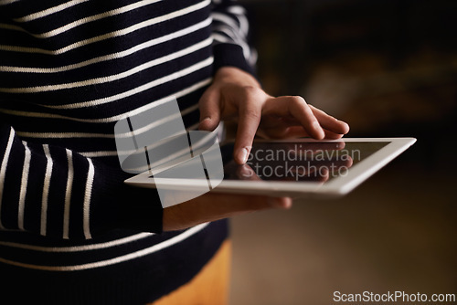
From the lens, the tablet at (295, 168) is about 63.3 centimetres away.
